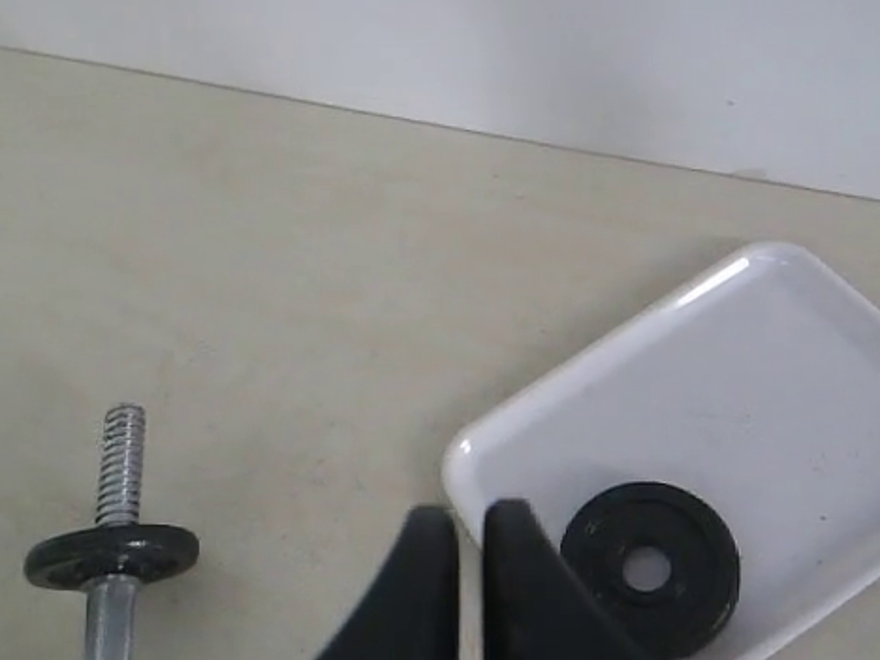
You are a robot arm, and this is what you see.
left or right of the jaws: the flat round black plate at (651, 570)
right
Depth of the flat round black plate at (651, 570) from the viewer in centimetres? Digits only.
49.5
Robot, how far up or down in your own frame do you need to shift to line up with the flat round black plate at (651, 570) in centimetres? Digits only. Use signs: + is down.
22.6
